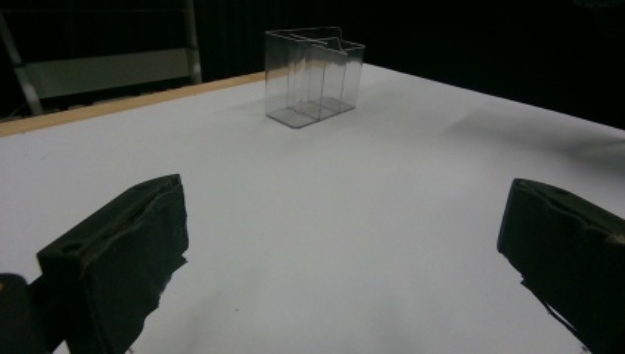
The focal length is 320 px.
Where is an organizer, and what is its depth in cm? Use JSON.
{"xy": [313, 62], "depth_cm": 37.0}
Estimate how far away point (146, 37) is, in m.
1.880
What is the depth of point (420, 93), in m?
0.552
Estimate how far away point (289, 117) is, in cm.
40.1
